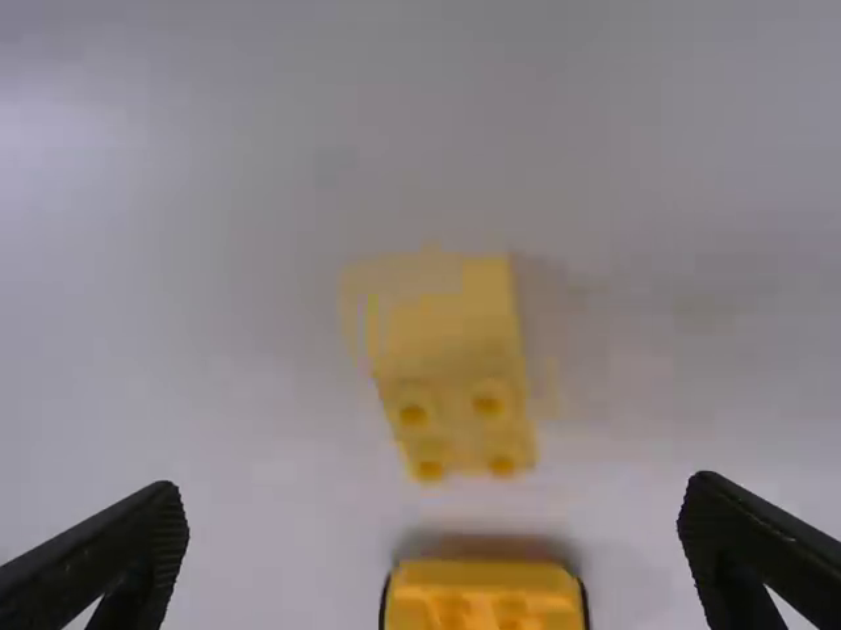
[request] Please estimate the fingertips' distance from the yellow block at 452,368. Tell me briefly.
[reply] Around 1.1 in, I'd say.
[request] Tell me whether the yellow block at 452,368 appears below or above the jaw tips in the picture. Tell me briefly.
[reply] In the picture, the yellow block at 452,368 is above the jaw tips.
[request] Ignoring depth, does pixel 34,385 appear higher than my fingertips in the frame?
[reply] Yes.
